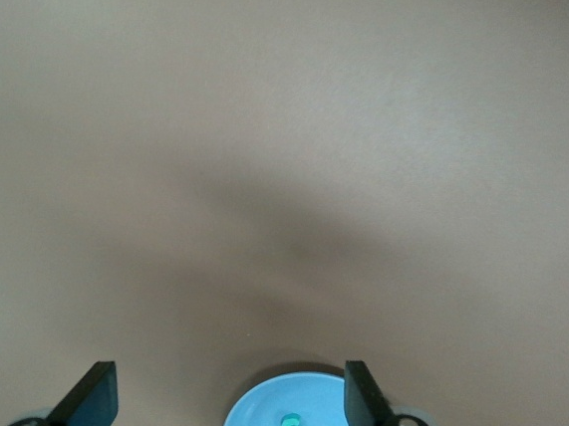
How far forward until the jaws are level with the blue plate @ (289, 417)? In cm, please. A rough figure will do. Number only. -> 22
In the wrist view, how should the gripper be shifted to sit in line with the blue plate? In cm, please. A rough figure will do. -> 4 right and 16 down
